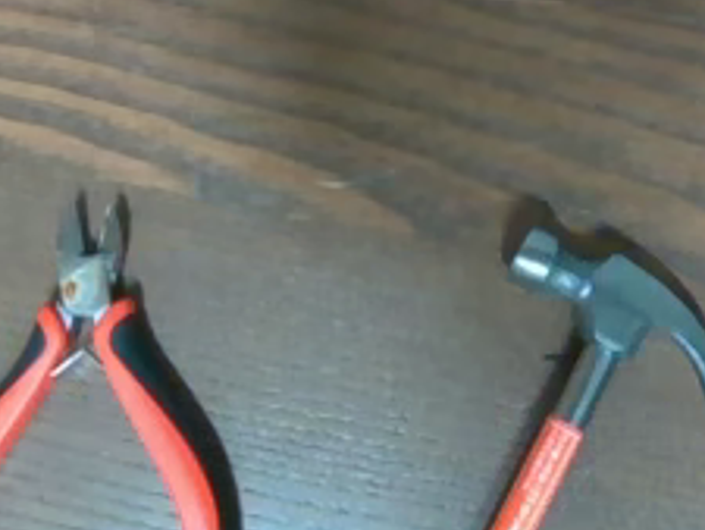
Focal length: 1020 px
1. Estimate the real-world distance between the surface at <120, 453> and the surface at <662, 48>.
1. 25.7 cm
2. 18.0 cm
3. 8.9 cm
4. 12.7 cm
2.
2. How far away from the viewer does the surface at <662, 48> sit?
1. 46.3 cm
2. 78.9 cm
3. 27.2 cm
3.
3. What's the distance to the surface at <120, 453> from the camera position?
1. 27.2 cm
2. 6.8 cm
3. 54.5 cm
4. 13.6 cm
1.
4. From the viewpoint of this shot, is the surface at <531, 89> under 14 cm away?
1. Yes
2. No
2.
5. depth from camera for the surface at <662, 321>
1. 53.1 cm
2. 37.1 cm
3. 76.0 cm
4. 25.9 cm
4.
6. From the camera, how far is the surface at <161, 54>?
1. 92.6 cm
2. 50.7 cm
3. 27.8 cm
4. 15.2 cm
3.
7. Guess how far the surface at <506, 286> is from the lens.
1. 27.0 cm
2. 14.5 cm
3. 7.8 cm
1.
